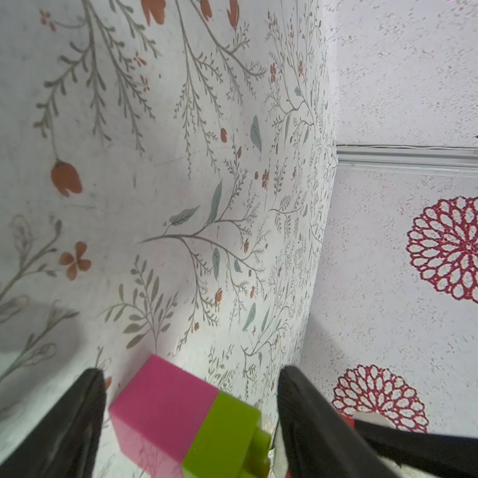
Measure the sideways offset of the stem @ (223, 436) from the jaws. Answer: Looks like 0.9cm to the right.
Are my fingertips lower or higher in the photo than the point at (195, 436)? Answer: In the photo, the fingertips appear higher than the point at (195, 436).
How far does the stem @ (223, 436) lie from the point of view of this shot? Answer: It's about 10.4cm away.
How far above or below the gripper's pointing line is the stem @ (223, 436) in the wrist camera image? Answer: Looks like 2.5cm down.
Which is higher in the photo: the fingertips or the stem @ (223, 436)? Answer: The fingertips are higher in the photo.
